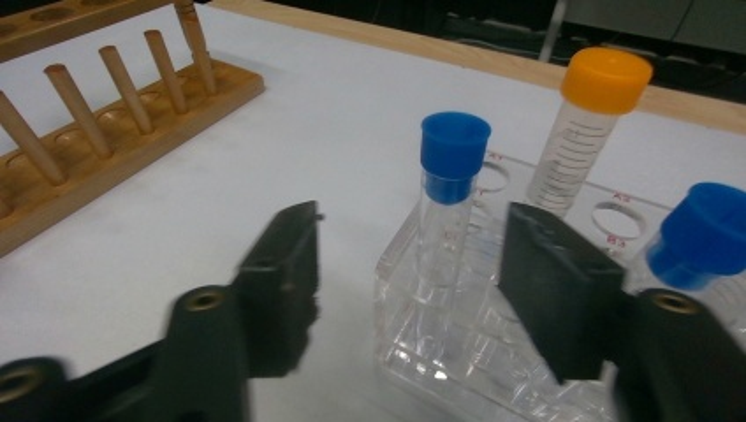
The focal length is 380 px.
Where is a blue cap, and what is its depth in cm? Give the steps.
Location: (456, 132)
Edges: (451, 203), (457, 112)
Size in pixels = √((457 − 451)² + (203 − 112)²) = 91 px
True size ≈ 2.3 cm
Distance = focal length × true size / size in pixels = 380 × 2.3 / 91 = 9.6 cm
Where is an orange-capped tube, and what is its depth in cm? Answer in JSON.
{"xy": [607, 76], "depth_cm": 10.2}
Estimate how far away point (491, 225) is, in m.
0.133
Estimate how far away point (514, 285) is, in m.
0.091
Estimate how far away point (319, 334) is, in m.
0.177
